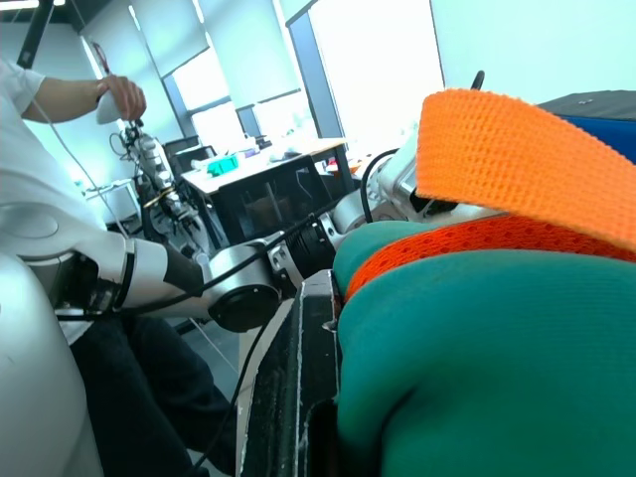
Operator: Could you tell me how far apart the spot at pixel (252, 417) and the spot at pixel (296, 238) really are?
Robot: Close to 33.6 centimeters.
Operator: What's the z-distance of the spot at pixel (252, 417) from the camera?
Robot: Estimated at 6.2 centimeters.
Operator: So how far away from us is the spot at pixel (278, 344) in this picture?
Robot: I'd say 7.3 centimeters.
Operator: Estimate the camera's range to the spot at pixel (278, 239).
Robot: I'd say 39.6 centimeters.
Operator: Can you estimate how far the spot at pixel (278, 239) is from the spot at pixel (278, 344)?
Robot: I get 32.5 centimeters.
